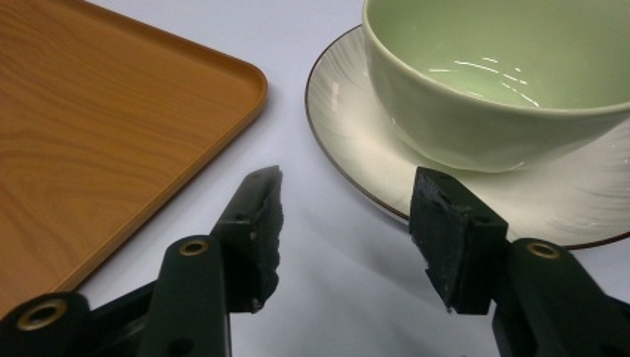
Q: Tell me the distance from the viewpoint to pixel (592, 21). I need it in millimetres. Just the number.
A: 159
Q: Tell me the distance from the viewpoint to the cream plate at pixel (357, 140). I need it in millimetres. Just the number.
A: 186
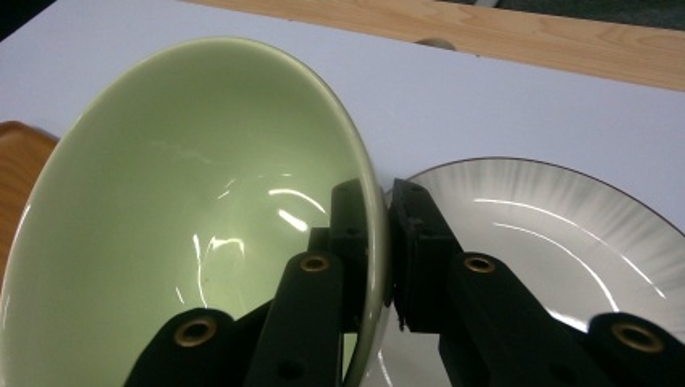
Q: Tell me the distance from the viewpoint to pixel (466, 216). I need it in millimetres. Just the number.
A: 211
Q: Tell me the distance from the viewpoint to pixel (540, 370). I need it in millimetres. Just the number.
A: 46
